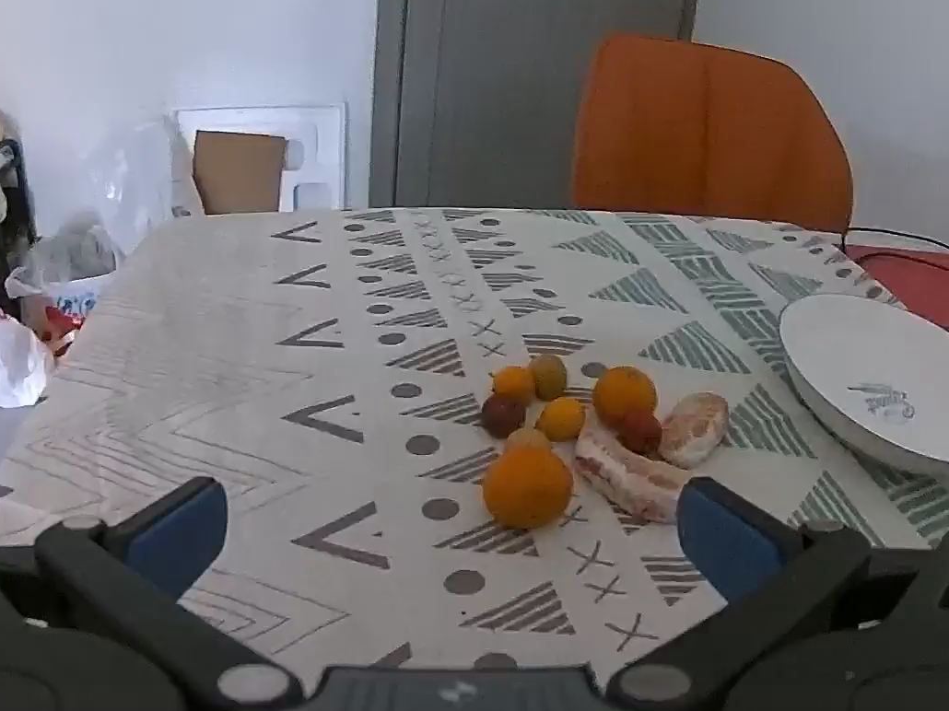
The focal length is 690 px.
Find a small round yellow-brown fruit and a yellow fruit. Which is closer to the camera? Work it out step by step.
Small round yellow-brown fruit: at (526, 488), depth ≈ 31.1 cm
Yellow fruit: at (624, 389), depth ≈ 38.7 cm
Depths: 31.1 < 38.7
Answer: small round yellow-brown fruit
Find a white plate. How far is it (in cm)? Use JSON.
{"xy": [895, 385], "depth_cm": 44.7}
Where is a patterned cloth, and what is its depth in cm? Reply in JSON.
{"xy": [311, 359], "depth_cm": 42.6}
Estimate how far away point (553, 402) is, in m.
0.386
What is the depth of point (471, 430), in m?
0.385
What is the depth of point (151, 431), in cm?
35.2
